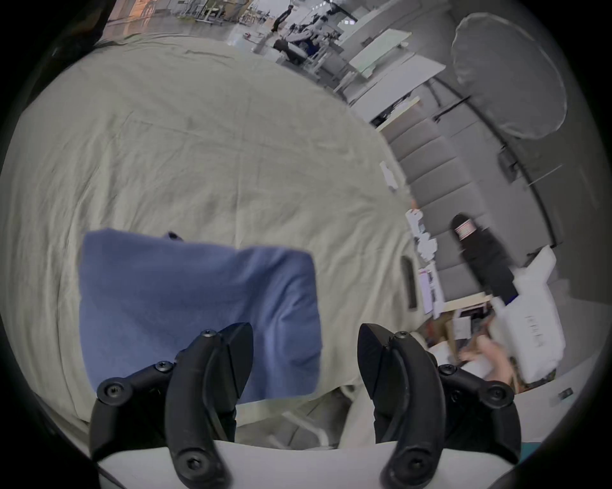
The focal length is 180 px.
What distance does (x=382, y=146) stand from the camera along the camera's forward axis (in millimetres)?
973

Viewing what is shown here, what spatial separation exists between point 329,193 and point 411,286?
0.399m

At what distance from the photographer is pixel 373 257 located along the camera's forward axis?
1.325ft

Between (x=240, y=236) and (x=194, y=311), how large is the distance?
4.10 inches

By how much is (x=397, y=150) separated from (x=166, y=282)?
1176 millimetres

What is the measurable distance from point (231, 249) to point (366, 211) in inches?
14.81

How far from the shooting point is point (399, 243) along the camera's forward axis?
55.0 centimetres

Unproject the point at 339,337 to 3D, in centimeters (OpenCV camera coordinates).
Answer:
(5.3, 14.6, 26.0)

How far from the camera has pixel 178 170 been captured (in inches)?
7.14

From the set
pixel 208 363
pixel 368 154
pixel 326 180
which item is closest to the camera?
pixel 208 363

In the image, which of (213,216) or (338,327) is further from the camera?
(338,327)

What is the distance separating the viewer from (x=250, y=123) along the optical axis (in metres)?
0.297

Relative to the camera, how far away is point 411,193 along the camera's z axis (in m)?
0.828

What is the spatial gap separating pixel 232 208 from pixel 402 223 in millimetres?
639

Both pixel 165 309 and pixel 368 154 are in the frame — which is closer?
pixel 165 309

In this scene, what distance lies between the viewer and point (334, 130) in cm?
55.4

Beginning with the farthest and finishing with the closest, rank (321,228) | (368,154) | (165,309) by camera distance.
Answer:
(368,154), (321,228), (165,309)

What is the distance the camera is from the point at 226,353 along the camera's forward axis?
74mm

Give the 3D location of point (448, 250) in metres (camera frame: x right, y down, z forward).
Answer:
(0.653, 0.024, 0.672)

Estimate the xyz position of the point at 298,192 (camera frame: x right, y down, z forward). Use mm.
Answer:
(-14, -93, 312)

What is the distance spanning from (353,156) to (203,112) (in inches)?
18.88

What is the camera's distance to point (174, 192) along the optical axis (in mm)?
172

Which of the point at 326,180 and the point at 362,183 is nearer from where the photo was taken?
the point at 326,180
